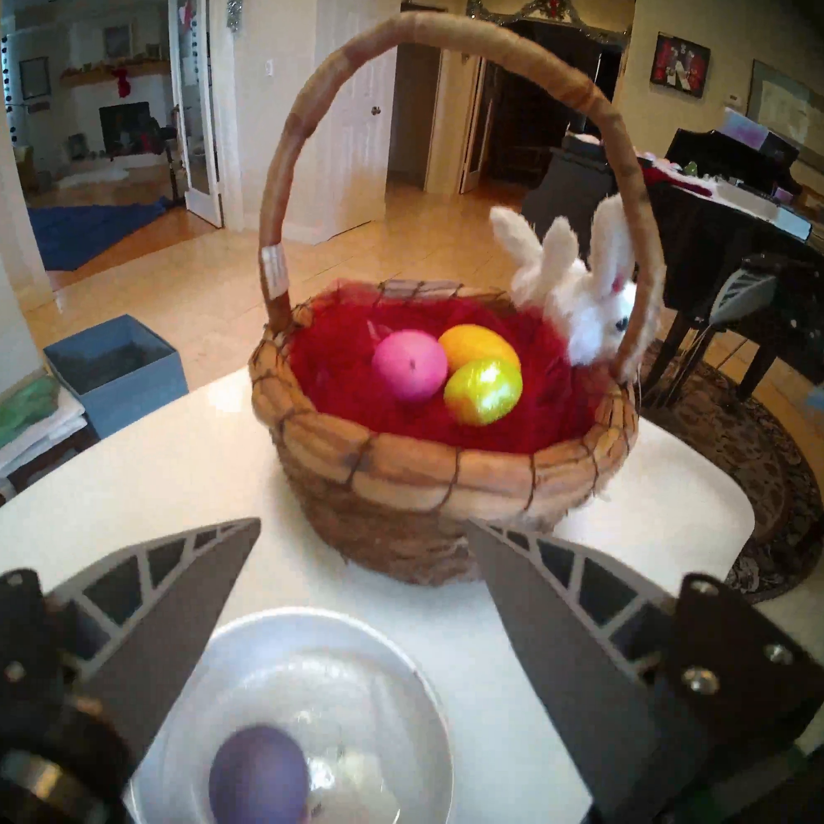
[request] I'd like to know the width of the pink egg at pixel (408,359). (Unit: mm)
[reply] 35 mm, roughly.
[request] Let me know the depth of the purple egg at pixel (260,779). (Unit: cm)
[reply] About 13.4 cm.
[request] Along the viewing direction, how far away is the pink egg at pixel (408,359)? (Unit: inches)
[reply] It's 8.2 in away.
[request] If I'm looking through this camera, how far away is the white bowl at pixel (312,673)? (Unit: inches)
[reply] Maybe 8.0 in.
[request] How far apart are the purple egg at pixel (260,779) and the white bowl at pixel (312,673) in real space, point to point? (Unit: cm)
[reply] Approximately 7.1 cm.
